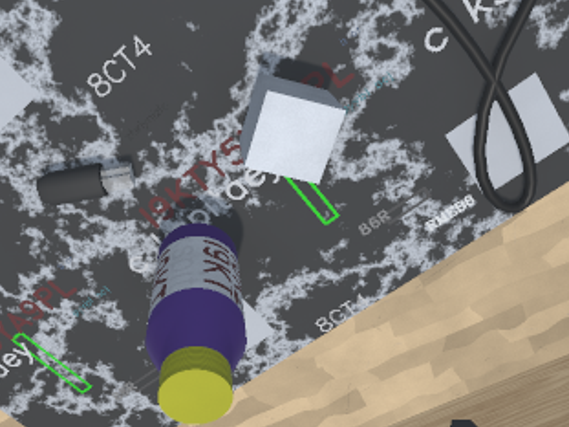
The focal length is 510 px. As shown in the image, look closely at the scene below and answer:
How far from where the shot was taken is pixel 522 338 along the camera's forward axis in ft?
1.18

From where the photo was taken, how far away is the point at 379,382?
1.182 feet

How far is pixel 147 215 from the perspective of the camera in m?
0.28

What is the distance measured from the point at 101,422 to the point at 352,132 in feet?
0.84

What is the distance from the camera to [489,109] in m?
0.27

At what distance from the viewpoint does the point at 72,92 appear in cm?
23.9

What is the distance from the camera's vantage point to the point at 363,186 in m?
0.29

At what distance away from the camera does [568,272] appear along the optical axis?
33.7 cm

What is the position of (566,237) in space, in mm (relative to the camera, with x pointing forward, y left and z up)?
(325, -163, -14)

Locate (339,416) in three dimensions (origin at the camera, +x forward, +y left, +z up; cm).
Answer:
(37.1, -3.6, -14.3)

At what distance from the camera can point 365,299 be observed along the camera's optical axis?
32.4 centimetres

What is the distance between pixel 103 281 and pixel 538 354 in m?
0.29

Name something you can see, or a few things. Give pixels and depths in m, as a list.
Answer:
- block [289,129]: 0.227 m
- plug [83,182]: 0.246 m
- bottle [196,323]: 0.213 m
